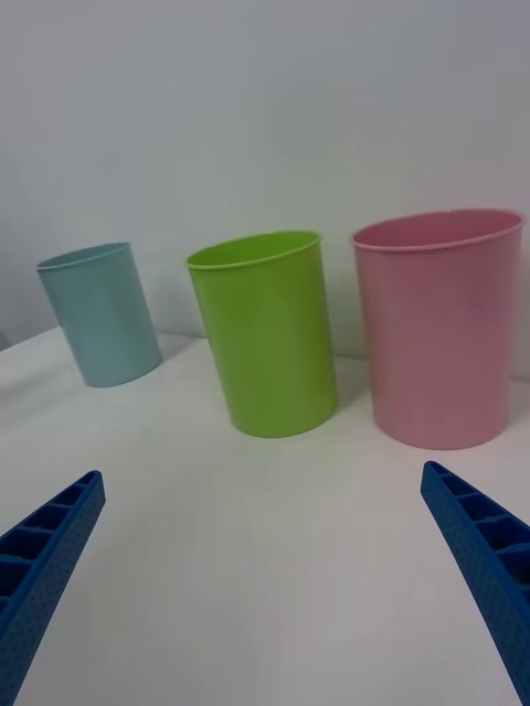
**Give me the depth of the point at (72, 306). Answer in a sentence.**
It's roughly 65.1cm from the lens.

**Need depth of the point at (255, 632) from the camera. Tell me briefly.**
31.6cm, roughly.

**Estimate the camera's range to the point at (188, 41). Tell me briefly.**
55.8cm or so.

**Is the point at (99, 403) nearer to the camera than the point at (286, 623), or the other way round? Answer in a sentence.**
I'd say the point at (286, 623).

**Check whether the distance from the camera to the point at (425, 47) is below 20cm. (Y/N)**
N

